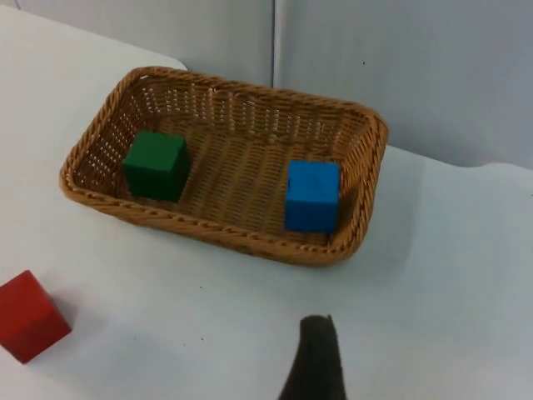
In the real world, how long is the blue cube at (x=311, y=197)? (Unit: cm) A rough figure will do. about 7 cm
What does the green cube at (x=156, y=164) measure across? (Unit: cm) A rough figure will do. about 7 cm
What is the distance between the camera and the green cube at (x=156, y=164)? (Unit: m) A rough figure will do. about 0.49 m
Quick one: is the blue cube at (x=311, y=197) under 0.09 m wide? yes
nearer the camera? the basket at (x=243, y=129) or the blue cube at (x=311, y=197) the blue cube
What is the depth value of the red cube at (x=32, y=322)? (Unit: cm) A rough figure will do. about 42 cm
